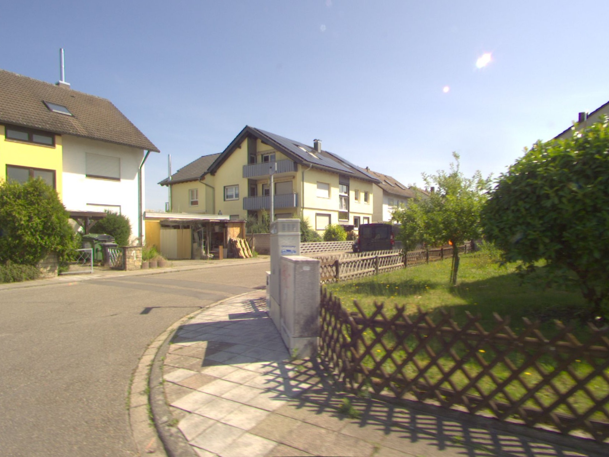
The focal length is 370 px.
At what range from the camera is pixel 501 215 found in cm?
539

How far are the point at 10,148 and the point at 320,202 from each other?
21.6 m

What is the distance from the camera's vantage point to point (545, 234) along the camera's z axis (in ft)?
14.9

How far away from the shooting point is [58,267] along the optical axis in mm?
13938

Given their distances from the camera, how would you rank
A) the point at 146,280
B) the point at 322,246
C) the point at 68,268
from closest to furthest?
the point at 146,280 → the point at 68,268 → the point at 322,246

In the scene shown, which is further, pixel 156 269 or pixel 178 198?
pixel 178 198

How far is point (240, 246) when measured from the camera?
76.7 feet

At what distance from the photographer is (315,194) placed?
107 feet

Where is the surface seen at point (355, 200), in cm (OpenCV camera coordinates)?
(544, -291, 3971)

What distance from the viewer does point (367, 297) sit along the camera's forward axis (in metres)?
7.41

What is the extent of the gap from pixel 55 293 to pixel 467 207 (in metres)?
10.5

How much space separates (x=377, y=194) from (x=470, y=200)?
4162cm

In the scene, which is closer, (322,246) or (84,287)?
(84,287)

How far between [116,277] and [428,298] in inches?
466

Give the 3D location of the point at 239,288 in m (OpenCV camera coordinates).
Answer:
(-1.84, 1.64, 10.70)

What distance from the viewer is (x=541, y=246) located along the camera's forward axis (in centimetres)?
456

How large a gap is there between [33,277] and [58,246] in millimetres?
1202

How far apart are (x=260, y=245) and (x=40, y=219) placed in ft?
52.6

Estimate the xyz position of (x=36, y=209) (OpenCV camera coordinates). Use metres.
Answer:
(-9.16, -0.63, 13.02)

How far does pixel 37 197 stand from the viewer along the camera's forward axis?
13229mm

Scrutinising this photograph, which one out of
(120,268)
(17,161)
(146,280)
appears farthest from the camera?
(17,161)

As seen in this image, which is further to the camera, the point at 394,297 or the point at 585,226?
the point at 394,297

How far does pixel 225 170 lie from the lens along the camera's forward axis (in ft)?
120
